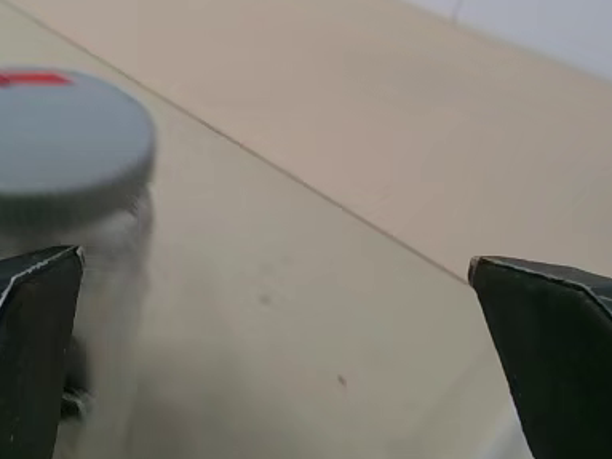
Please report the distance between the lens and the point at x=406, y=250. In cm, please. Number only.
33.9
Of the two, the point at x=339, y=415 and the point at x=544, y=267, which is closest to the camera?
point at x=544, y=267
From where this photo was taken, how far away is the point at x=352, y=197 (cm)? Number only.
36.6
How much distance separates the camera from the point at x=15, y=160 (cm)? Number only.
11.1
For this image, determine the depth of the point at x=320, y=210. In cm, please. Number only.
35.0
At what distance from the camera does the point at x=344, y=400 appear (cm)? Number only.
24.5
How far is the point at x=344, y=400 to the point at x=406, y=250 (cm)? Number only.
11.5
